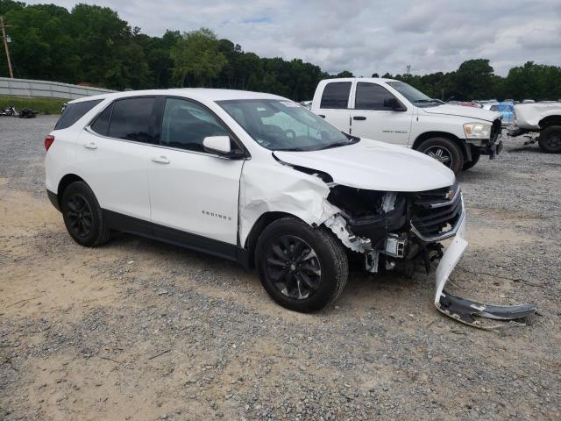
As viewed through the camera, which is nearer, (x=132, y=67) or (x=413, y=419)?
(x=413, y=419)

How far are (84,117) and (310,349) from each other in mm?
3694

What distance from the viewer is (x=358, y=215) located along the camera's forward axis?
11.6ft

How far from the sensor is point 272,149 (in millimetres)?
3736

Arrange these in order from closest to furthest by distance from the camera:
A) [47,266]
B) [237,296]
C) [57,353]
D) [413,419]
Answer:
[413,419] → [57,353] → [237,296] → [47,266]

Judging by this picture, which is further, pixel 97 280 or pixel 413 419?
pixel 97 280

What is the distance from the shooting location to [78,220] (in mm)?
5086

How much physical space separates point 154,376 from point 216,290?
4.18 feet

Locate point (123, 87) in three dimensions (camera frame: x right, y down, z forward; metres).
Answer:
(-25.05, -19.61, 70.44)

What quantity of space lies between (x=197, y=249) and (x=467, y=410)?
101 inches

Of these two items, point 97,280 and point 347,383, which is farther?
point 97,280

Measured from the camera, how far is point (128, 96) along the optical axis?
15.6 feet

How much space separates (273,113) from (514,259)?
295 centimetres

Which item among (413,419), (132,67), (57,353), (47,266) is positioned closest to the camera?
(413,419)

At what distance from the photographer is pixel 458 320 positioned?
3430 millimetres

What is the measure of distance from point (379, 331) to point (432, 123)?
20.0 feet

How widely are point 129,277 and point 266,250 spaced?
1.59 m

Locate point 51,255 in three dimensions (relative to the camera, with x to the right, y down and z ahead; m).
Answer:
(-2.56, 0.50, 4.93)

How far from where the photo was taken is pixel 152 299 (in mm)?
3885

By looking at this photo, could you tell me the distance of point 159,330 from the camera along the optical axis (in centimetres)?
338

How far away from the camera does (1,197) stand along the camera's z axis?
7.46 meters

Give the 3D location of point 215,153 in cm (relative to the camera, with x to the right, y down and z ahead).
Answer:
(-55, -48, 374)

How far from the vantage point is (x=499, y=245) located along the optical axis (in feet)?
16.8
